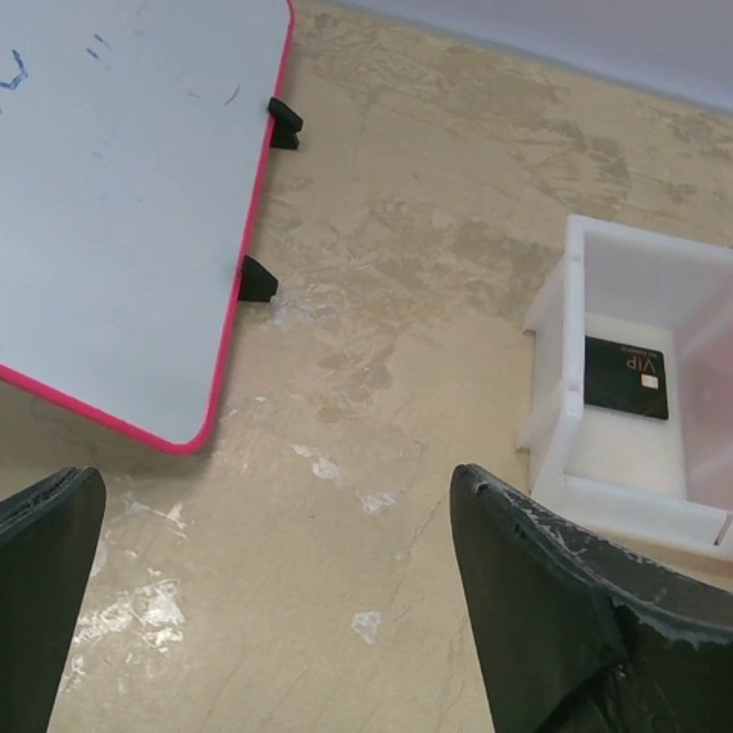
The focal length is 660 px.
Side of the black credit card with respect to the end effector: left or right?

Right

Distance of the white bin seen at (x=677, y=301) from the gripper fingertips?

Around 38.7 centimetres

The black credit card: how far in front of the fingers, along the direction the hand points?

Around 21.8 centimetres

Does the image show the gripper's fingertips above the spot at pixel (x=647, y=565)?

Yes

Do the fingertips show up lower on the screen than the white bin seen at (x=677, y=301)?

Yes

